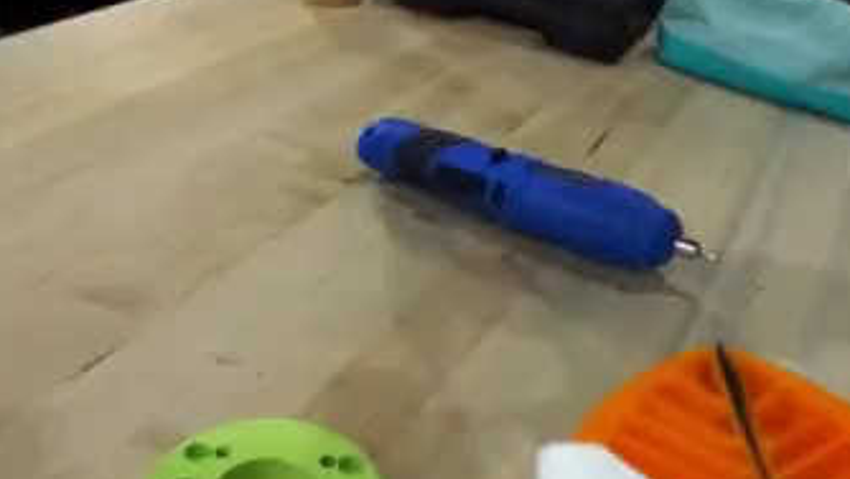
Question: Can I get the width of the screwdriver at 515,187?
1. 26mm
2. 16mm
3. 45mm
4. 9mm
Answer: 3

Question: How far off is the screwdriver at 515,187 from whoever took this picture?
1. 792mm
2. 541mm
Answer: 2

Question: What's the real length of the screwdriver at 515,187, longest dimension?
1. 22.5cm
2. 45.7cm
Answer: 1

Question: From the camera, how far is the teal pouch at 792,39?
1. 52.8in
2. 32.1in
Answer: 2

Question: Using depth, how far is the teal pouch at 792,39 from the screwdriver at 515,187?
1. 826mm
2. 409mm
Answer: 2

